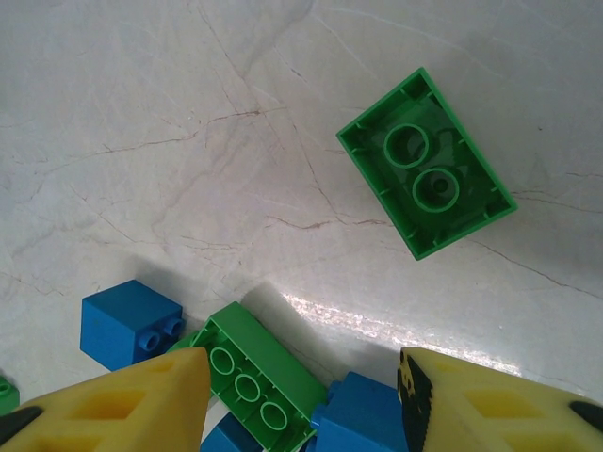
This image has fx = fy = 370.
Operator: Does the green lego at column 434, row 184 appear to the left or to the right of the larger green brick at column 265, row 386 in the frame?
Robot: right
Operator: For the small blue four-stud plastic brick at column 130, row 324 to reach the green lego at column 434, row 184, which depth direction relative to the camera is needed: farther or closer?
Robot: closer
Operator: For a robot that picked up the larger green brick at column 265, row 386, which way would it carry it to reach the small blue four-stud plastic brick at column 130, row 324, left or right in the frame?
Robot: left
Operator: With fingers that open to 0.5 inches, is the green lego at column 434, row 184 too wide for the gripper to close around it? Yes or no?
Robot: Yes.
Operator: The green lego at column 434, row 184 remains still. In the picture, must the larger green brick at column 265, row 386 travel down or up to get to it?
Robot: up
Operator: In image coordinates, must the green lego at column 434, row 184 move up or down to reach the small blue four-stud plastic brick at column 130, row 324?
Robot: down
